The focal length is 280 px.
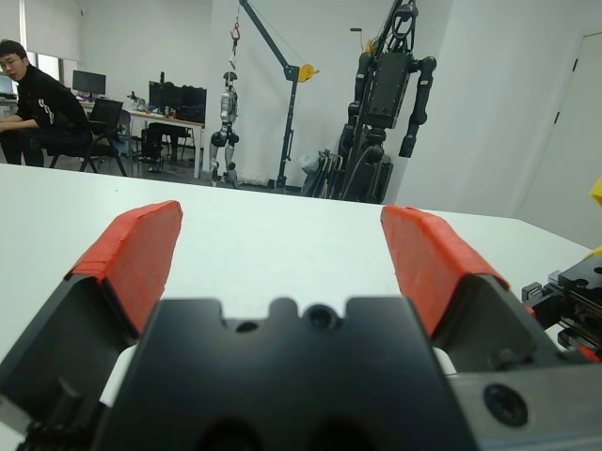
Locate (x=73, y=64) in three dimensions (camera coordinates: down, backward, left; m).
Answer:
(-2.260, -3.646, 2.744)

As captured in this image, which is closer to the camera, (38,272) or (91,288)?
(91,288)

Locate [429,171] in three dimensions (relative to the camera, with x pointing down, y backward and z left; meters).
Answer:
(-0.555, -2.411, -1.248)

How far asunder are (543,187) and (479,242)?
2691 millimetres

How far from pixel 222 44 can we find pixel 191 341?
3361 mm

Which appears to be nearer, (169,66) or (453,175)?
(453,175)

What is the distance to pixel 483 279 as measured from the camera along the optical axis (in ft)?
0.23

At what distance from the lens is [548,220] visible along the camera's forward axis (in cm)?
237.6

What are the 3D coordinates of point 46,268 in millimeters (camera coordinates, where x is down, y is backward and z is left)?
(30, -268, 226)

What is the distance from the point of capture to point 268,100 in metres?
2.94

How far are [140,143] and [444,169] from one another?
3470 millimetres

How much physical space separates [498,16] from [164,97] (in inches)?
127.56

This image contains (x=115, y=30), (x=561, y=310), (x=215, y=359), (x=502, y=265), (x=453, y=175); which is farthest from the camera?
(x=115, y=30)

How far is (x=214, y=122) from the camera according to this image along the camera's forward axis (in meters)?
3.00

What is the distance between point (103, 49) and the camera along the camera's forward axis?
3.68 meters

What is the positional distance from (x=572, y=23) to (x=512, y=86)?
0.67m

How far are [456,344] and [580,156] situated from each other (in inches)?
124.01

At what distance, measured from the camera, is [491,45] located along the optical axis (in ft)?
6.96

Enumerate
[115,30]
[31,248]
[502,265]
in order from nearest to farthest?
1. [31,248]
2. [502,265]
3. [115,30]

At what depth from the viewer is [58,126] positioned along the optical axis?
2.03m

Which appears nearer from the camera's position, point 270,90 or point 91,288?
point 91,288

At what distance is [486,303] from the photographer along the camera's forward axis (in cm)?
7.0

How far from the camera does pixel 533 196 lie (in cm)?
249.6
